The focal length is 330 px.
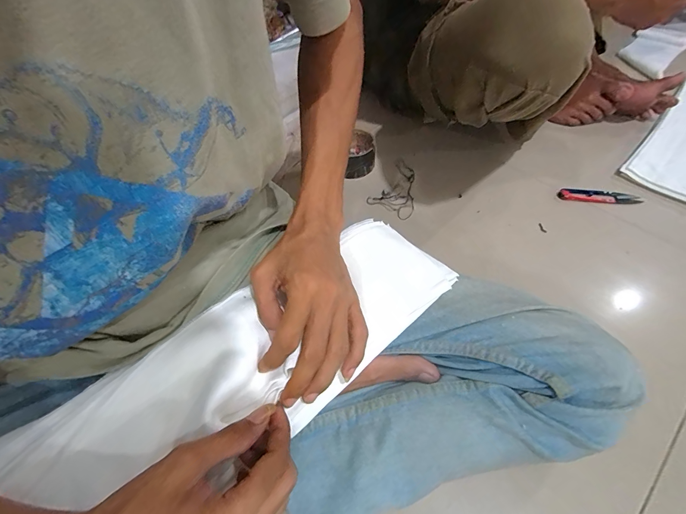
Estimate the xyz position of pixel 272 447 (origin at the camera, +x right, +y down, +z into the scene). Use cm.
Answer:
(-4.9, 13.1, 22.9)

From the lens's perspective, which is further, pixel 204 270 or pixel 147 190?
pixel 204 270

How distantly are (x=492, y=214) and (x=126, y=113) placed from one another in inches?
19.69

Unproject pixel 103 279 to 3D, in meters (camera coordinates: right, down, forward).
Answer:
(-0.161, 0.015, 0.223)

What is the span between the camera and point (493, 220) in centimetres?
52.7

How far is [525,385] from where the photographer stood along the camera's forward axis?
27.3 cm

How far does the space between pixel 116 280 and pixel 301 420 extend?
0.18 meters

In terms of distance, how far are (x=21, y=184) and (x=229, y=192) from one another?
0.11 metres

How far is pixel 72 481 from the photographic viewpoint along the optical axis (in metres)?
0.22

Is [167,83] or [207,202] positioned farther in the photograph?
[207,202]

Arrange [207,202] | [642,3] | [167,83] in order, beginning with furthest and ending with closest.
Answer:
[642,3]
[207,202]
[167,83]

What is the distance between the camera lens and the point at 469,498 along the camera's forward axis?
1.056 feet

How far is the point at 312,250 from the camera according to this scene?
0.922 feet

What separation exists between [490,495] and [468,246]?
309 mm

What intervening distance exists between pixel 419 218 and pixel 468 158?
0.23m

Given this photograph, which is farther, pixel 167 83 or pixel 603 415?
pixel 603 415

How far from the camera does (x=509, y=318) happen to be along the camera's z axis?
0.30 metres

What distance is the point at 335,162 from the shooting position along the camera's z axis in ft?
1.08

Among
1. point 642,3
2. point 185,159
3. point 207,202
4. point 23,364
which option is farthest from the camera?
point 642,3

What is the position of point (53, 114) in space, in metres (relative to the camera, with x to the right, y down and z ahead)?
(-0.145, -0.072, 0.167)

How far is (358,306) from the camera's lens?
0.953ft

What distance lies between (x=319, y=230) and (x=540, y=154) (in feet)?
1.69

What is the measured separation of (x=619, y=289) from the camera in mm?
446
